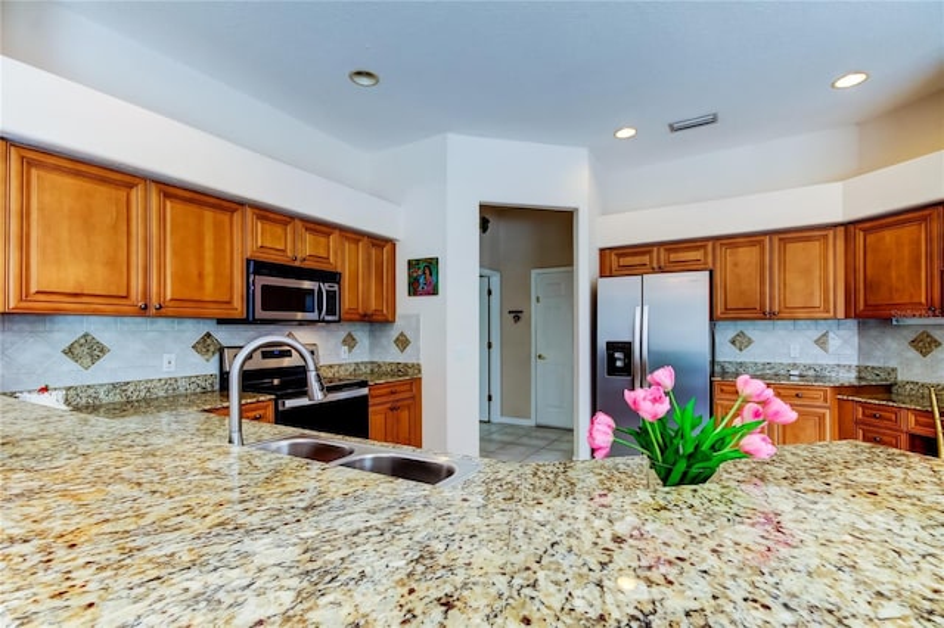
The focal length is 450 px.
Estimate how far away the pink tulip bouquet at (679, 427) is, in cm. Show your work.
Edges: (588, 428), (776, 451)
Physical span ≈ 35.1 cm
Span in pixels = √((776 - 588)² + (451 - 428)²) = 189 px
Distance from the camera = focal length · physical span / span in pixels = 450 · 35.1 / 189 = 83.6 cm
